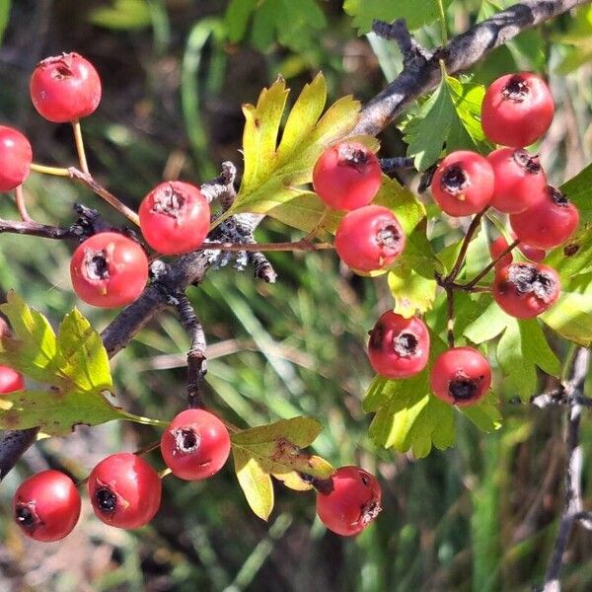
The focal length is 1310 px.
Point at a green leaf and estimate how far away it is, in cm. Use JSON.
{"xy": [292, 149], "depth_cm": 17.0}
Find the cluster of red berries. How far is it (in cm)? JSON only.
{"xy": [458, 197], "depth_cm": 15.8}
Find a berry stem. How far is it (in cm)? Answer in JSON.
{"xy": [105, 194], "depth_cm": 16.5}
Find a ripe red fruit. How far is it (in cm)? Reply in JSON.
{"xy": [109, 270], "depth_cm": 15.3}
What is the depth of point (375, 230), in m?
0.15
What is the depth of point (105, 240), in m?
0.15
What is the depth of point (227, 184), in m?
0.18
